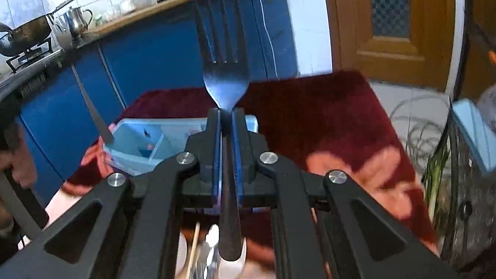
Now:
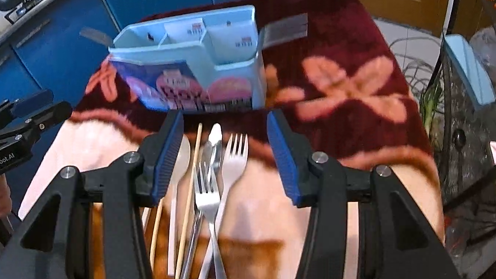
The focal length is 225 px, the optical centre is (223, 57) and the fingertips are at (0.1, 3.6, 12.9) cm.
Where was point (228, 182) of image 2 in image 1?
out of view
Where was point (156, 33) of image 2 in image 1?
[153, 132]
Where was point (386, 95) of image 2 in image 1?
[392, 188]
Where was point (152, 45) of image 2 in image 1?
[148, 148]
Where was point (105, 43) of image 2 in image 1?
[101, 129]
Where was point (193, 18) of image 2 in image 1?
[193, 121]
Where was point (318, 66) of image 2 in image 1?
[322, 164]
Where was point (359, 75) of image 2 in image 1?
[365, 170]
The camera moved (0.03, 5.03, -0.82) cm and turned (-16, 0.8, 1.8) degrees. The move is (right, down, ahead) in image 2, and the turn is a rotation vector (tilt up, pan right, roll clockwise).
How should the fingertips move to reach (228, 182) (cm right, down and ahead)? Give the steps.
Same point in image 1: out of view, so can't triangulate
Depth ≈ 20.7 cm
Right of the camera ≈ 0.5 cm
Down from the camera ≈ 12.9 cm
From the fingertips = (right, down, depth) - fingertips = (0.5, 12.9, 20.7) - (0.1, 3.6, 12.9) = (0.4, 9.3, 7.8) cm
Between the fingers? no
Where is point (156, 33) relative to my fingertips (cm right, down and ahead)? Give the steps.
Same point in image 1: (153, 132)
Lens distortion: too large to triangulate
Depth ≈ 30.9 cm
Right of the camera ≈ -9.6 cm
Down from the camera ≈ -3.4 cm
From the fingertips = (right, down, depth) - fingertips = (-9.6, -3.4, 30.9) - (0.1, 3.6, 12.9) = (-9.7, -7.0, 18.0) cm
Between the fingers? no
